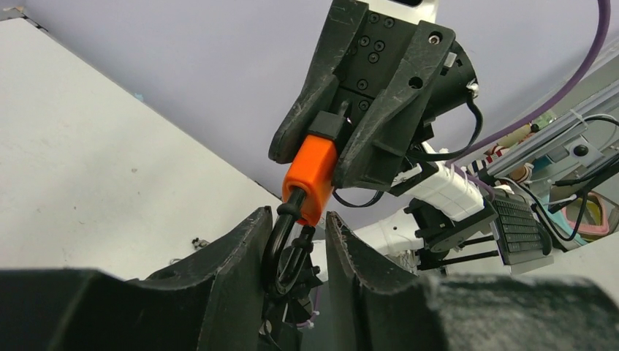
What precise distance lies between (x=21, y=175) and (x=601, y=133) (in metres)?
1.005

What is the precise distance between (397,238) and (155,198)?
18.21 inches

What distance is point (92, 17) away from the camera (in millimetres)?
697

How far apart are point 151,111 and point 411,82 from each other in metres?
0.725

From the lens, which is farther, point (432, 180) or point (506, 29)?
point (506, 29)

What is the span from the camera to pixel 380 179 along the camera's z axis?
18.8 centimetres

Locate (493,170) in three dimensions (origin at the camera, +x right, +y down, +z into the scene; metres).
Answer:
(0.404, -0.012, 0.690)

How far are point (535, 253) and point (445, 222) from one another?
1.447 feet

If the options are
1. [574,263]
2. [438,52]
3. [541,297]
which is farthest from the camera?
[574,263]

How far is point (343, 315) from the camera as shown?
0.229 feet

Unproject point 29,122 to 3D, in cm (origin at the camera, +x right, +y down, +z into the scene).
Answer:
(-49.2, -9.3, 54.8)

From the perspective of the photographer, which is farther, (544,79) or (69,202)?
(544,79)

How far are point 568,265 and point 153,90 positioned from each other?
2619mm

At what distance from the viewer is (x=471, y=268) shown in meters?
2.659

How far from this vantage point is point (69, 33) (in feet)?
2.369

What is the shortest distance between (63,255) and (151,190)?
0.625ft

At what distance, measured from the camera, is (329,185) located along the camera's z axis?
5.86 inches

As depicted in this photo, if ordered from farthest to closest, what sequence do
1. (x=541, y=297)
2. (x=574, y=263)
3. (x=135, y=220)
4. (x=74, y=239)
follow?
(x=574, y=263), (x=135, y=220), (x=74, y=239), (x=541, y=297)

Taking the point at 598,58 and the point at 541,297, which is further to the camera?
the point at 598,58

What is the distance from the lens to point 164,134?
729 millimetres

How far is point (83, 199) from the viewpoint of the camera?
528 mm

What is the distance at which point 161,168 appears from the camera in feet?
2.190

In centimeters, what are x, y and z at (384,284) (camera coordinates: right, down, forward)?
(1.6, 2.3, 6.6)
